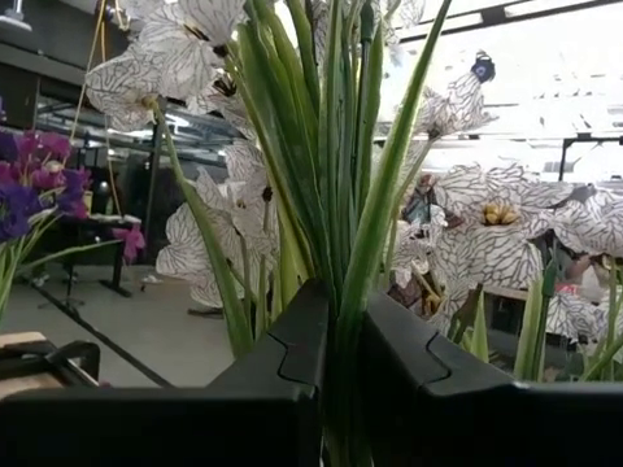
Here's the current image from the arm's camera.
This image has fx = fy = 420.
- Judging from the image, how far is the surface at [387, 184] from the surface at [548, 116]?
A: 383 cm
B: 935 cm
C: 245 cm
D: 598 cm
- A
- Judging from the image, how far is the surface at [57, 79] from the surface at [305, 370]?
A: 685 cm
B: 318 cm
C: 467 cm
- C
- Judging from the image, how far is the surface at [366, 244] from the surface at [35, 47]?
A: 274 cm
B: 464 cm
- B
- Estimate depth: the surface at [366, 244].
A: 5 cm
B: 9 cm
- B
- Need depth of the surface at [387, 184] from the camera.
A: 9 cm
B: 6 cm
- A
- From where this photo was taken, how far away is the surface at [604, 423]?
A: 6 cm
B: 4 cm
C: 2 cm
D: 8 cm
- B
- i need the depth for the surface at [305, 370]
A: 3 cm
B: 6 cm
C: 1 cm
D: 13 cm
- B
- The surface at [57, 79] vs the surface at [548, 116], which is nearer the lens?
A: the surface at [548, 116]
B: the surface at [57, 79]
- A
